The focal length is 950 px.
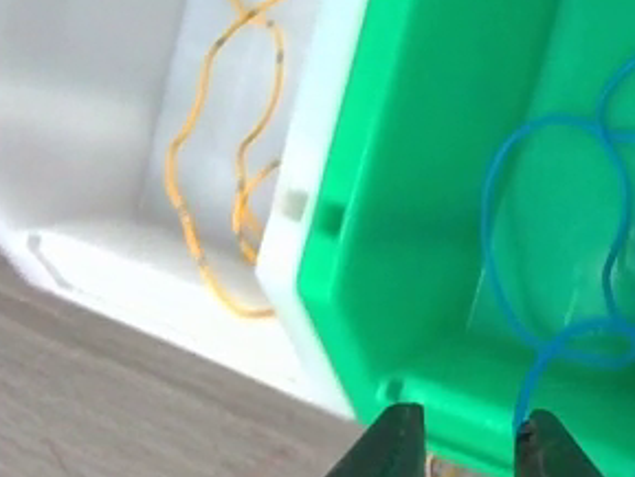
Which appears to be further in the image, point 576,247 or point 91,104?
point 91,104

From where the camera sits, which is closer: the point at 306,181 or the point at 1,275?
the point at 306,181

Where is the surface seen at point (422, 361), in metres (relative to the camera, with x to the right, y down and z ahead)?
(0.027, 0.031, 0.236)

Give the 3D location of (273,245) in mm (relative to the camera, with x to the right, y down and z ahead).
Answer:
(-8, 2, 208)

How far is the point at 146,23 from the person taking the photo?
1.001 feet

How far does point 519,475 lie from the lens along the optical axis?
11.6 centimetres

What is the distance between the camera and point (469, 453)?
226 mm

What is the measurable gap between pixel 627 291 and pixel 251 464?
0.441 ft

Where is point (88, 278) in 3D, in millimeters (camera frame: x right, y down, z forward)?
(-64, 12, 290)

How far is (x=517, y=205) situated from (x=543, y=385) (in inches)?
2.09

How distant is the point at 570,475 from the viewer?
10.4 centimetres

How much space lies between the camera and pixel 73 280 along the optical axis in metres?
0.30

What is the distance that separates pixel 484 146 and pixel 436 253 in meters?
0.03

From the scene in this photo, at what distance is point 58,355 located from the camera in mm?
349

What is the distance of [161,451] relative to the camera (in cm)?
32.5

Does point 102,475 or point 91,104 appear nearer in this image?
point 91,104

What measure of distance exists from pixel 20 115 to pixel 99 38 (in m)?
0.03

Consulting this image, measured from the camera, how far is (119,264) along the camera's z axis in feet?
0.91

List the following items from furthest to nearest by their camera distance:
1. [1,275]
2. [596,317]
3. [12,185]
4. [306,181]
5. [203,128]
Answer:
[1,275] → [203,128] → [12,185] → [596,317] → [306,181]

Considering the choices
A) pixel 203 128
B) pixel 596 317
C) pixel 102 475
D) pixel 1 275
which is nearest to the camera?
pixel 596 317

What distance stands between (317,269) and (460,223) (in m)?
0.05

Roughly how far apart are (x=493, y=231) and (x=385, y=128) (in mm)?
76

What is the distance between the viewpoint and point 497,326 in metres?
0.26
